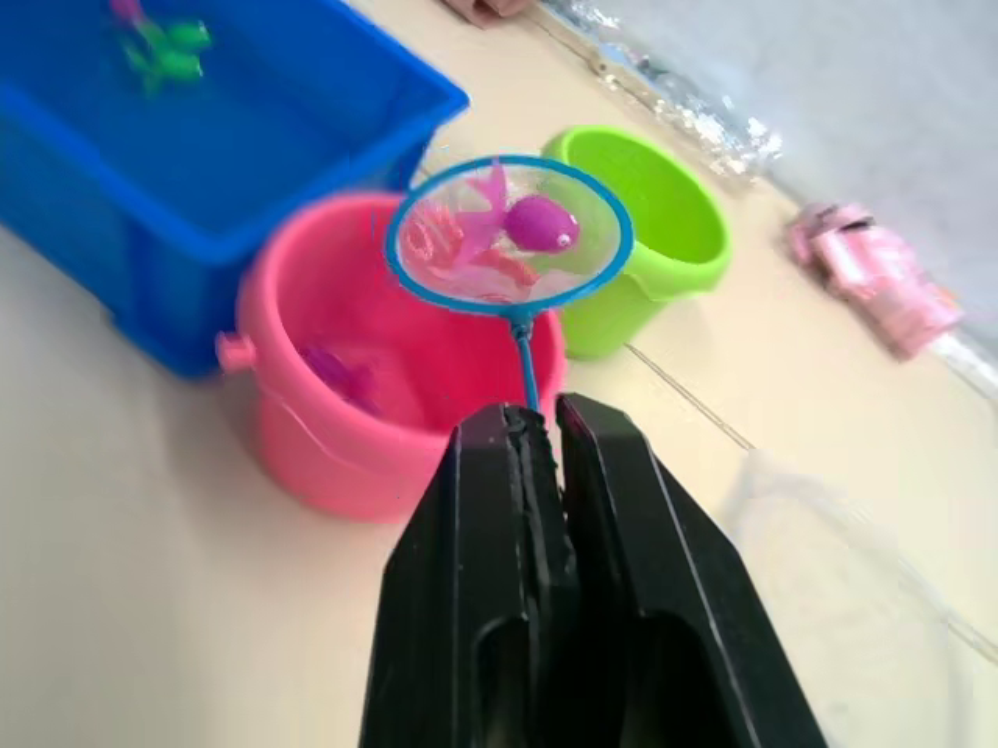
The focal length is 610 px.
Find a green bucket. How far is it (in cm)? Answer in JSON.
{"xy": [666, 276], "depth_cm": 32.7}
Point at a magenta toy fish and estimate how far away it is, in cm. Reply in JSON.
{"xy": [535, 225], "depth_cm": 19.3}
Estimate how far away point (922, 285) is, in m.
0.603
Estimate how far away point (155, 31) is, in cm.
35.6
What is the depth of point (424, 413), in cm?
28.9
